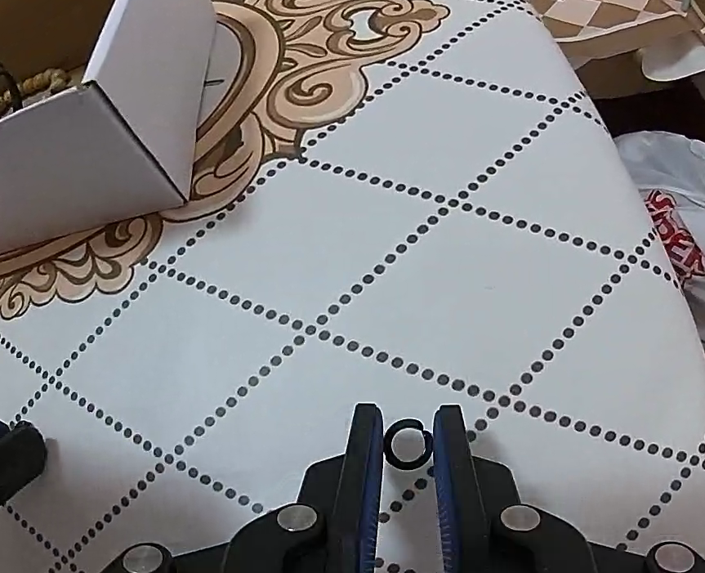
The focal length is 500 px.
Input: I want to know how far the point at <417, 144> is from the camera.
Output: about 181 millimetres
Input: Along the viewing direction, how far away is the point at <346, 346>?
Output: about 157 millimetres
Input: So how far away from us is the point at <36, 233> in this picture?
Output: about 189 millimetres
